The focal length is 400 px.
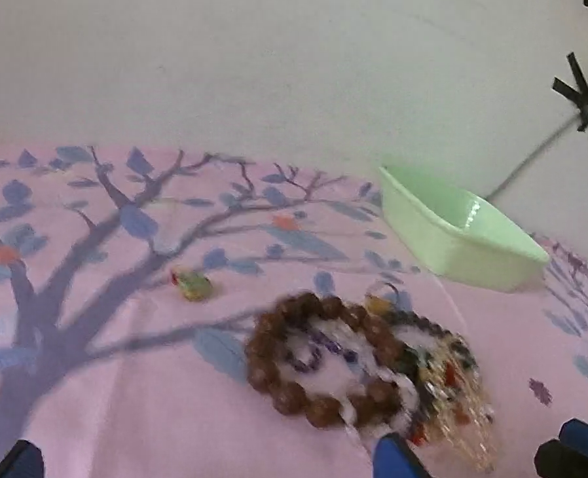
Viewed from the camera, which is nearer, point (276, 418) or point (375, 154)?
point (276, 418)

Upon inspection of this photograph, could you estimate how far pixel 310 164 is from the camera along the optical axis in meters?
0.474

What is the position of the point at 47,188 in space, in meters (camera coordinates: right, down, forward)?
(-0.218, -0.056, 0.316)

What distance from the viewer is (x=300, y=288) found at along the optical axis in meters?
0.277

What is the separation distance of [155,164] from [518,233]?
1.374 ft

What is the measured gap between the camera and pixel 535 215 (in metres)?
0.561

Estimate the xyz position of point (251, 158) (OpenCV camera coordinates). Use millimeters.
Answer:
(-45, -94, 458)

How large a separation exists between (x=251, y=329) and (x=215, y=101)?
0.281 m

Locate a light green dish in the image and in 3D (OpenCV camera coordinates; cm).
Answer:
[459, 235], at (14.2, -0.9, 32.4)

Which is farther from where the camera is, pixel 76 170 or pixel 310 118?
pixel 310 118

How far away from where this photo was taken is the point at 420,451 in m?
0.184

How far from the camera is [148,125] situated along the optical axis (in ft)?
1.354

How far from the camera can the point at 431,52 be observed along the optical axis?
0.416m

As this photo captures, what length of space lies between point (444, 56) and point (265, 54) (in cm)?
20.7

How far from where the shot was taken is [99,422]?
0.145 meters

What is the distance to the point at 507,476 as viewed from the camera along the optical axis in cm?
18.4

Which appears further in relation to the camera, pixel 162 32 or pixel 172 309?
pixel 162 32

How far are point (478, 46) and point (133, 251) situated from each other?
450mm

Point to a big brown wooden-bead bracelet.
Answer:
[319,363]

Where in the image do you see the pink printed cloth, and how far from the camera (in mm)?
[139, 408], 159 mm
